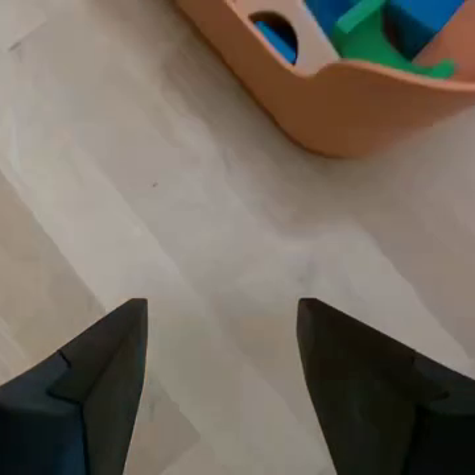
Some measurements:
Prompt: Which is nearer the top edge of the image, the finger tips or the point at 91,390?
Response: the finger tips

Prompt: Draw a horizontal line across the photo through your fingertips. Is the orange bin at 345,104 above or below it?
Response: above

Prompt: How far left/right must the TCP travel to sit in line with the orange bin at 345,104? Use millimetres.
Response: right 53

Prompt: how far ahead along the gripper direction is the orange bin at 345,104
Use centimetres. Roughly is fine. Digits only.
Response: 8

